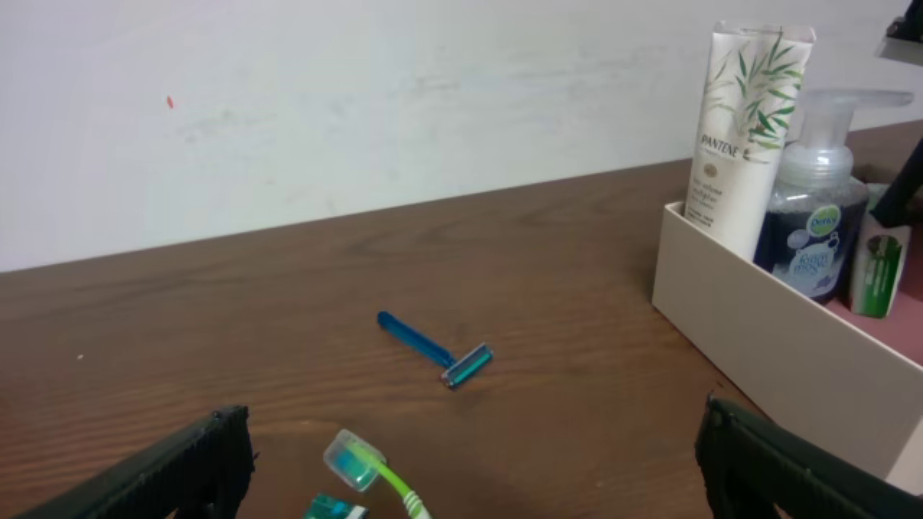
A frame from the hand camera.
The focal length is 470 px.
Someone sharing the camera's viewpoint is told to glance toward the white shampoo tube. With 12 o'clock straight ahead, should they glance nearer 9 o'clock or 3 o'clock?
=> 3 o'clock
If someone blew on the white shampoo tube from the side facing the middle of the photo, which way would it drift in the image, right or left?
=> Right
